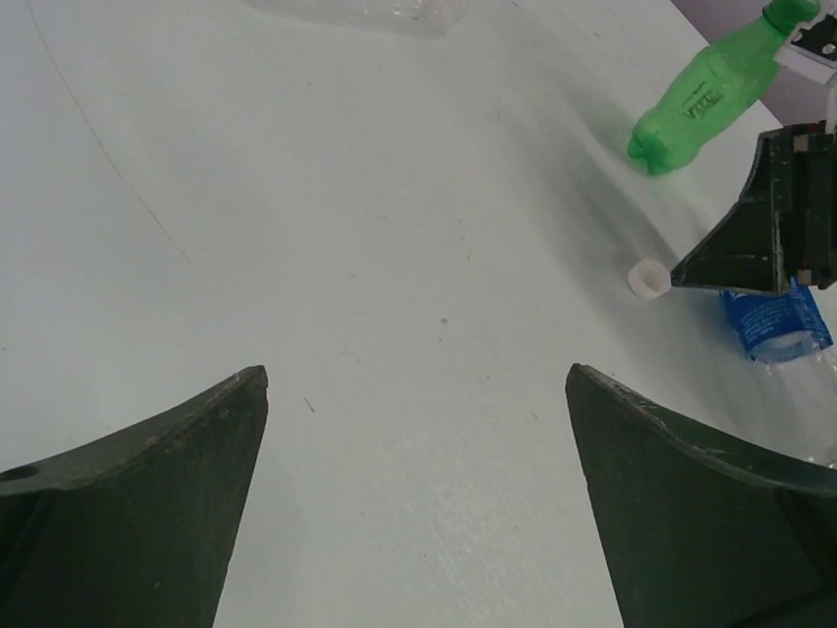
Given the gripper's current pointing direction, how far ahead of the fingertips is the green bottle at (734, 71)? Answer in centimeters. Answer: That'd be 30.4cm.
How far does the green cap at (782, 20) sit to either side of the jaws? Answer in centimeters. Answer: My estimate is 25.5cm right.
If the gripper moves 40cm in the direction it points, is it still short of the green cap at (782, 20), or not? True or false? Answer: false
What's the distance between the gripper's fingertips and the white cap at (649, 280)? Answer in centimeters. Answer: Looks like 32.0cm.
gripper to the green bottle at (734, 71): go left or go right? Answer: Right!
